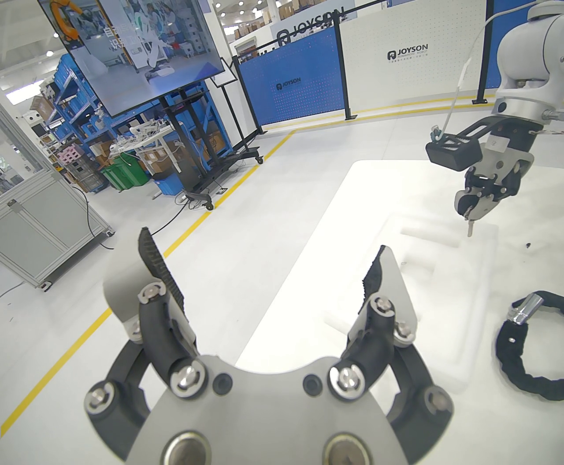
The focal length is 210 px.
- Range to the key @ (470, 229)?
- ~36 cm
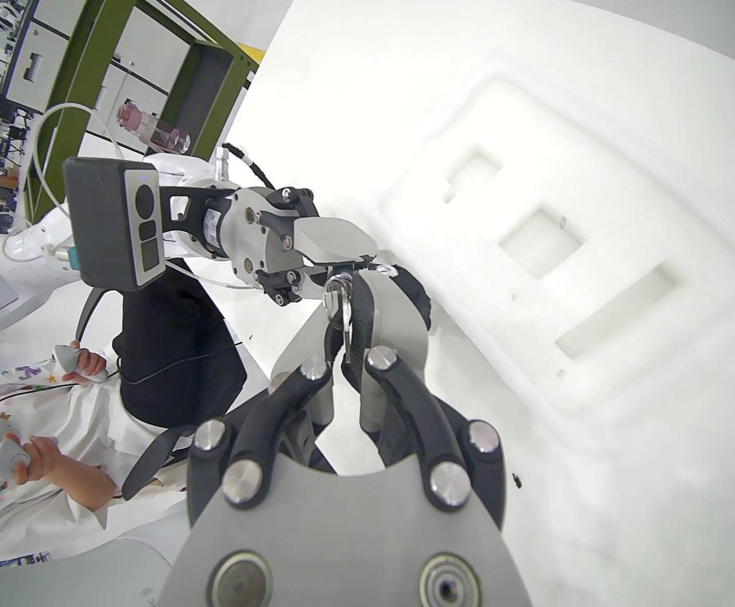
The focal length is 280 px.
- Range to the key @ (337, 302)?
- ~11 cm
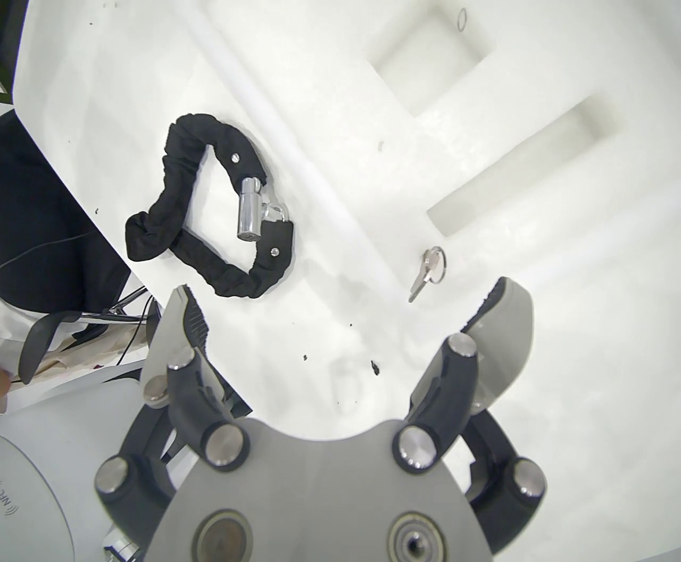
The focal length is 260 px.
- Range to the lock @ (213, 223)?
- ~26 cm
